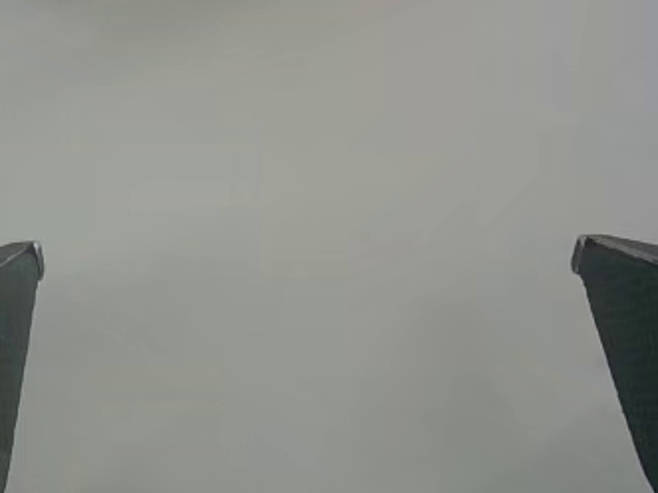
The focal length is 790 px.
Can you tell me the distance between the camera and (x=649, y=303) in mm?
90

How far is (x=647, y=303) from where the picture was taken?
9.0cm

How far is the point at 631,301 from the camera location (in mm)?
95

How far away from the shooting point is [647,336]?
0.092 meters

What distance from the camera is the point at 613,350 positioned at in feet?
0.342
